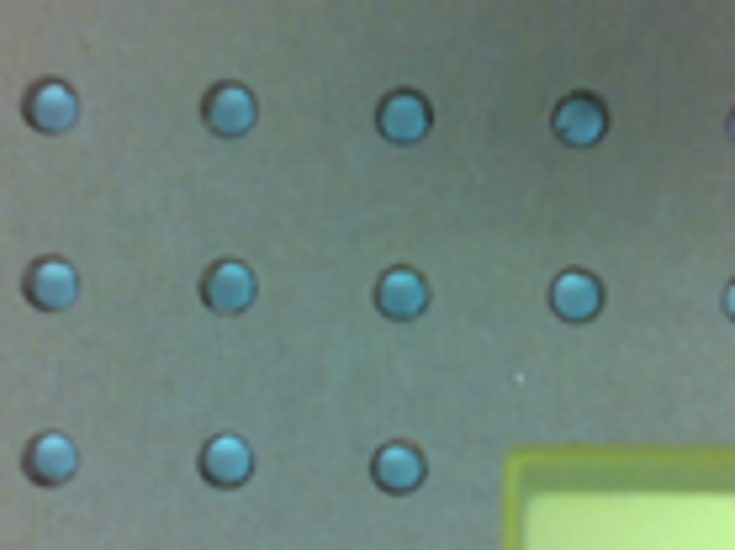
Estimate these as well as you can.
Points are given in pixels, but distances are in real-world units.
The straight-line distance between the spot at x=462, y=457 and the spot at x=150, y=55 is 0.073 m.
The Euclidean distance from the spot at x=304, y=182 to the spot at x=55, y=161 measures 0.035 m.
Straight-line distance, the spot at x=251, y=256 to the spot at x=309, y=531: 0.041 m.
In camera coordinates, the spot at x=304, y=182 has a depth of 0.233 m.
